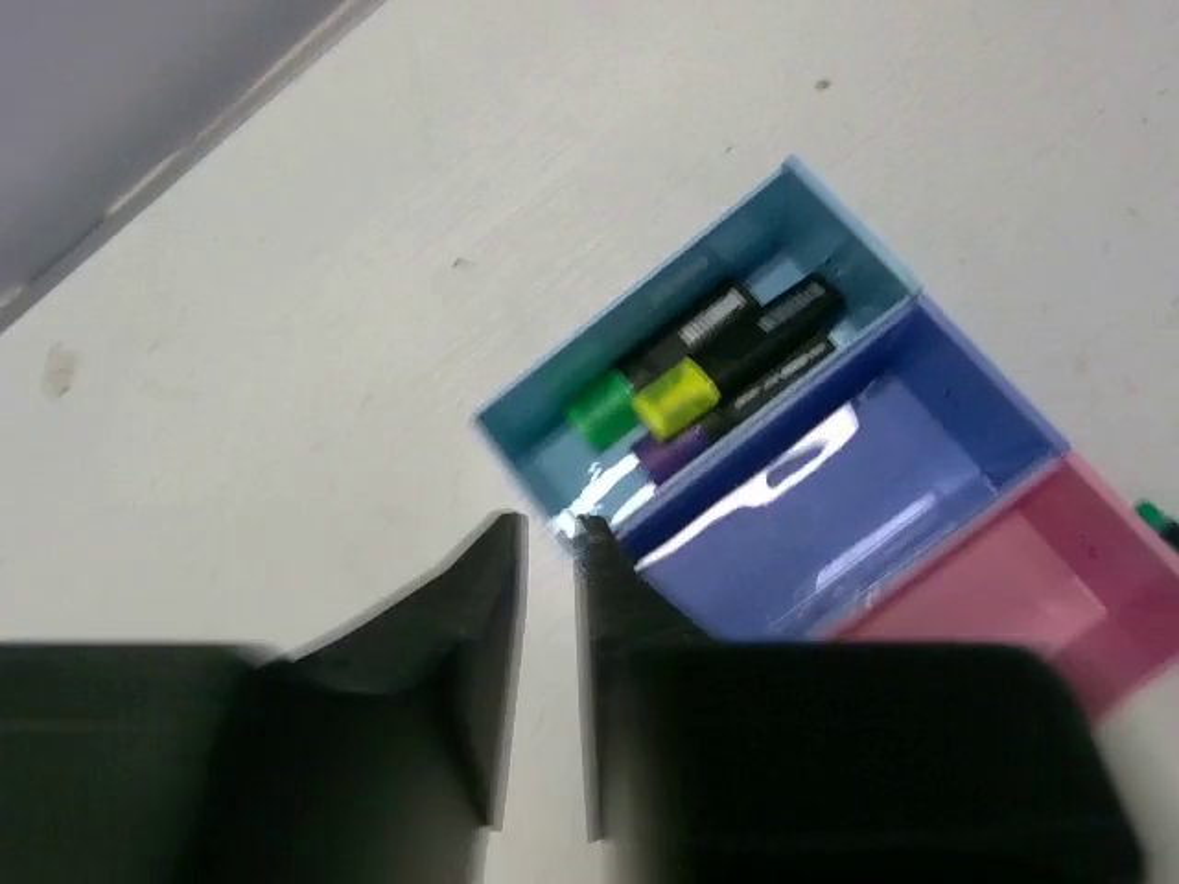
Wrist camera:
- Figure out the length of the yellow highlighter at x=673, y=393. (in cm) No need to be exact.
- ~10 centimetres
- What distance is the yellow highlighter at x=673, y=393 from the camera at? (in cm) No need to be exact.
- ~32 centimetres
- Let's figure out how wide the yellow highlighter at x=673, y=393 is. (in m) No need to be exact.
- ~0.03 metres
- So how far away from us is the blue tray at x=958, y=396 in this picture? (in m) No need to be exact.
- ~0.29 metres
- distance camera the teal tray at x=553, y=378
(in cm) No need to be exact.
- ~31 centimetres
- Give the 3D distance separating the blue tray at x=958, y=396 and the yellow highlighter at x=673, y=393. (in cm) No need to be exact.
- ~11 centimetres
